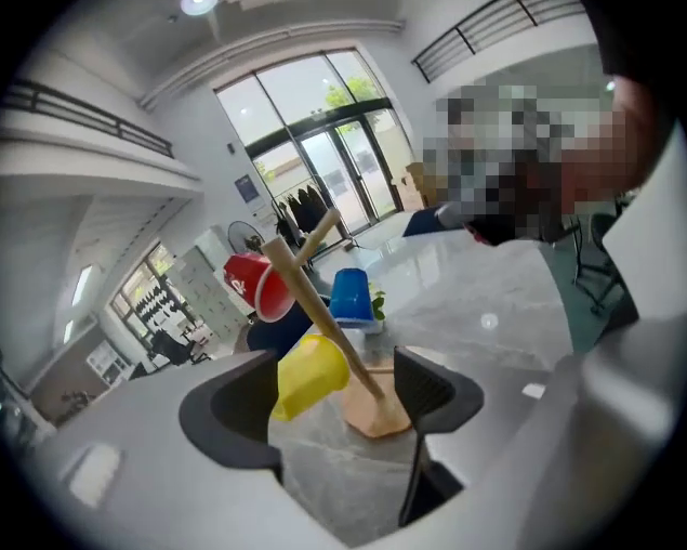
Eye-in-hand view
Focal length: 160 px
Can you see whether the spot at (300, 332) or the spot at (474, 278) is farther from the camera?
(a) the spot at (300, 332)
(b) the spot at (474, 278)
a
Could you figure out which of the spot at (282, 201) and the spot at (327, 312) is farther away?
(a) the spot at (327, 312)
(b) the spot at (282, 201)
b
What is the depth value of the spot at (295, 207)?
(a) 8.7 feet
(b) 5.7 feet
a
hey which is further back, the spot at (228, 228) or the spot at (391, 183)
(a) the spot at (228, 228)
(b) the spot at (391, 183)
b
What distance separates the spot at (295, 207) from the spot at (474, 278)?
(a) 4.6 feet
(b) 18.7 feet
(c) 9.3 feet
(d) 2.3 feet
c
